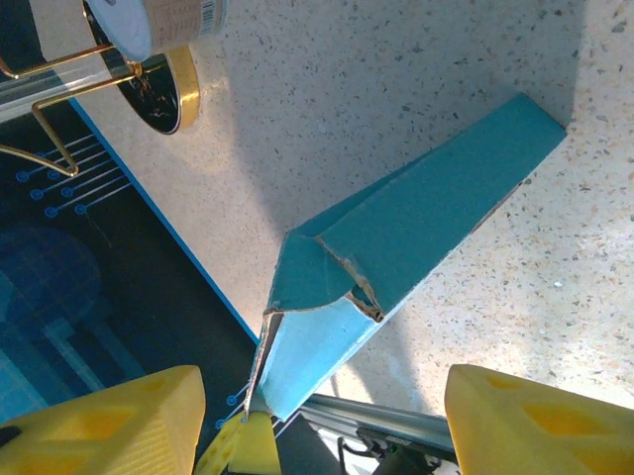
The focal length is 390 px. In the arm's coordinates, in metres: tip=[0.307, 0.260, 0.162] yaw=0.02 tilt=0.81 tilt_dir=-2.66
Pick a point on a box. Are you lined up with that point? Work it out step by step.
Box: pixel (416, 228)
Where the gripper would land if lowered straight down: (378, 329)
Gap right in the picture ≈ -0.011 m (measured in the arm's xy plane; from this camera angle, the point appears right of the landing spot)
Gap up in the picture ≈ 0.010 m
Picture right, in the arm's axes = (cos(yaw), sin(yaw)) = (cos(0.02), sin(0.02)) = (1.000, 0.020)
Picture up, in the arm's axes = (-sin(yaw), cos(yaw)) = (-0.020, 1.000)
Move = gap right × picture right + gap up × picture up = -0.011 × (1.000, 0.020) + 0.010 × (-0.020, 1.000) = (-0.011, 0.010) m
Target = tip + move = (0.307, 0.260) + (-0.011, 0.010) = (0.296, 0.270) m
Length of the move = √((-0.011)² + 0.010²) = 0.015 m
Lined up (within 0.02 m)? 0.015 < 0.02, so yes
